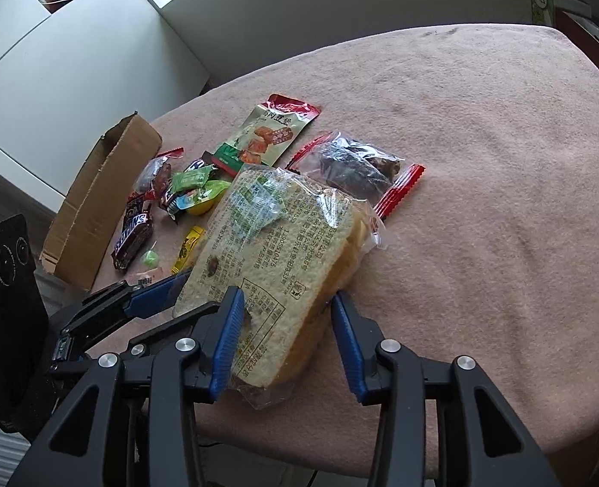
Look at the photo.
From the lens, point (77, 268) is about 0.24 m away.
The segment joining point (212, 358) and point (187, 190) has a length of 0.19 m.
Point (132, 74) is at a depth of 0.47 m.
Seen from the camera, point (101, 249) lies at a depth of 0.28 m.
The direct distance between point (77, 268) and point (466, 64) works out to 0.50 m.
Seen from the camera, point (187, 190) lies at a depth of 0.23 m.
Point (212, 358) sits 0.07 m from the camera.
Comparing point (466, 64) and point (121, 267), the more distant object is point (121, 267).
